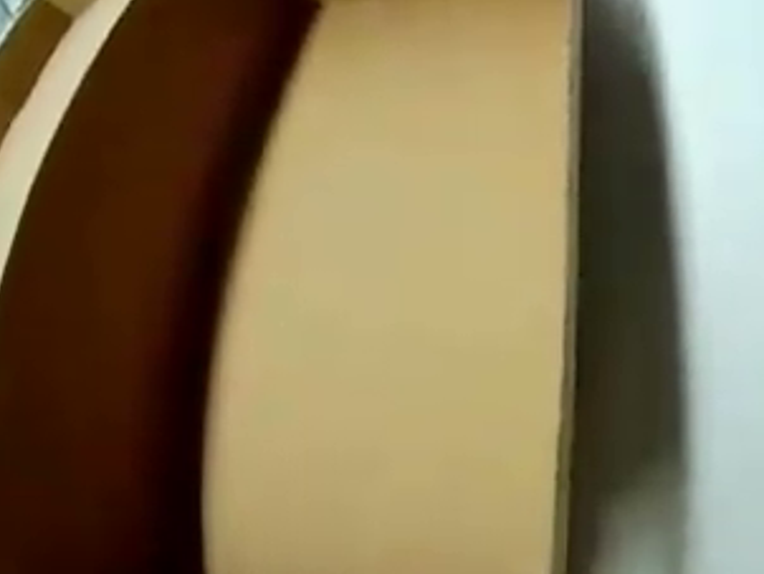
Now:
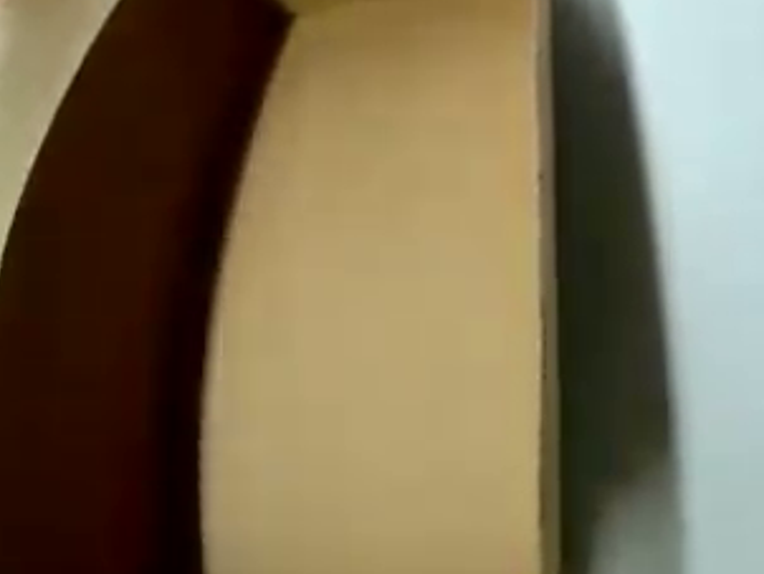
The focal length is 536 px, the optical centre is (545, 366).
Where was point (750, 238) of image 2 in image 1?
out of view
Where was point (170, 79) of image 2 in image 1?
[196, 57]
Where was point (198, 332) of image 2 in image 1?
[212, 312]
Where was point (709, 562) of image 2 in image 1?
[715, 568]
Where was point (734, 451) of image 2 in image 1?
[747, 458]
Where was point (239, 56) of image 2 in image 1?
[265, 38]
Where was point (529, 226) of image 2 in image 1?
[553, 222]
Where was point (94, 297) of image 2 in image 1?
[109, 271]
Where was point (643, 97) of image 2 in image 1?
[671, 99]
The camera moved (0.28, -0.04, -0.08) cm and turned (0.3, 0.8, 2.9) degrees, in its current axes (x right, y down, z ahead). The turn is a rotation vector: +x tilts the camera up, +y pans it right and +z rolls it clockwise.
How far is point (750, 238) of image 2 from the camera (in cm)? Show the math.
Same point in image 1: out of view, so can't triangulate
Depth by eye ≈ 17.1 cm
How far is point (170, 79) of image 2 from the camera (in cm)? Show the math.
Same point in image 1: (196, 57)
Lens distortion: too large to triangulate
Depth by eye ≈ 16.0 cm
